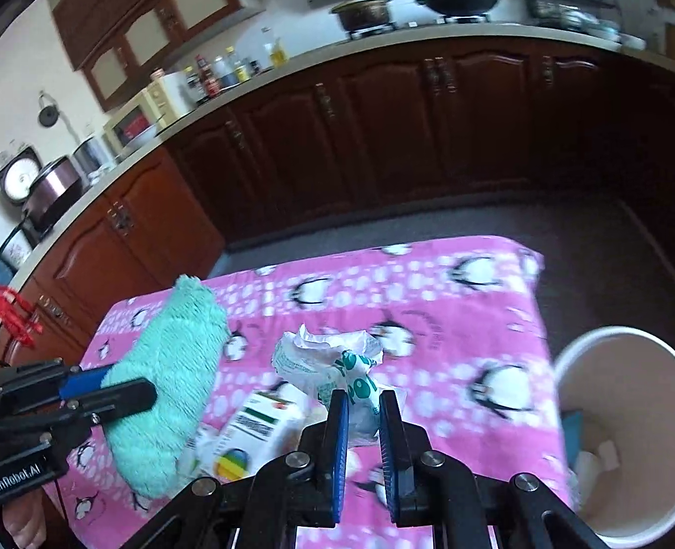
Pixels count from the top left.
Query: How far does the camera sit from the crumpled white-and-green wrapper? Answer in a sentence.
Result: It's 12.2 centimeters away.
